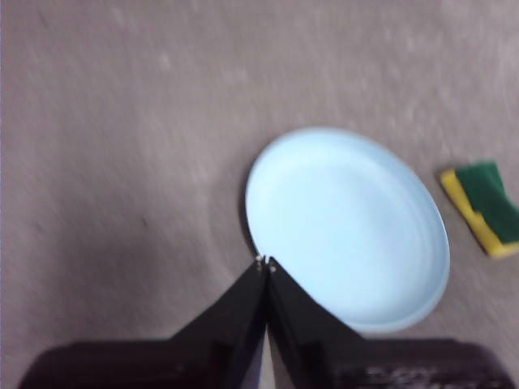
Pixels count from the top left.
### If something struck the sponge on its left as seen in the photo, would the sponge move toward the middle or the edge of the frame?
The edge.

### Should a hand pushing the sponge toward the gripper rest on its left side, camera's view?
No.

